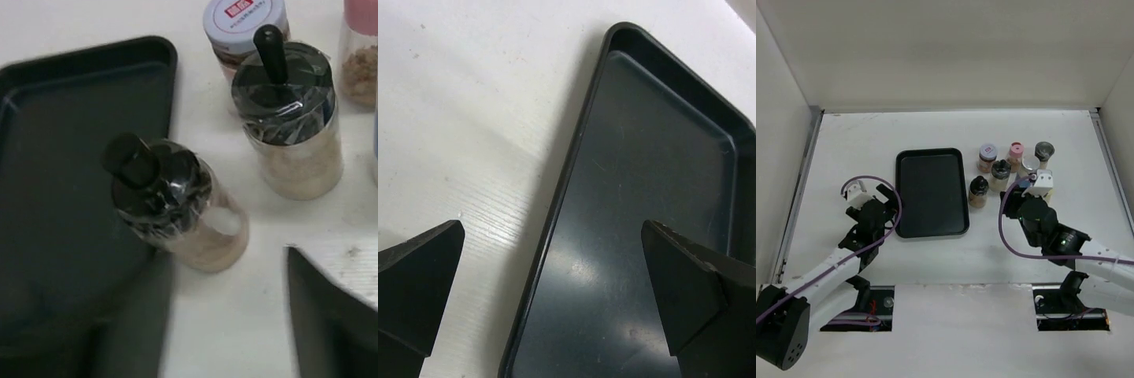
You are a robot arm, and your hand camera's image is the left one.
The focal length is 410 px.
[request] I need the distance from the fingertips to the condiment bottles at pixel 288,118. Measure in millimetres. Digits only.
[reply] 115
